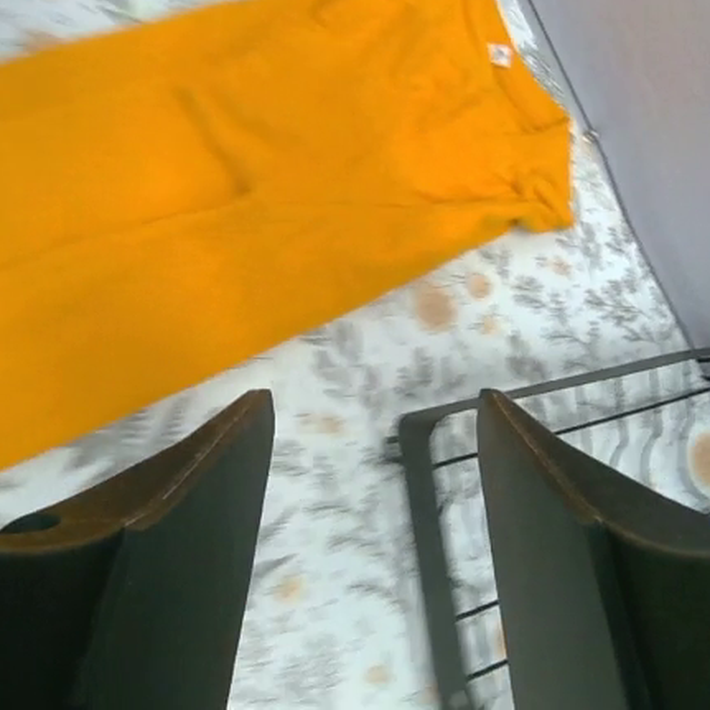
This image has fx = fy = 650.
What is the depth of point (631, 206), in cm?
49.7
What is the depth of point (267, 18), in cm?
39.9
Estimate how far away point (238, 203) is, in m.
0.378
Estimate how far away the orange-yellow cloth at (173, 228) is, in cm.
36.9
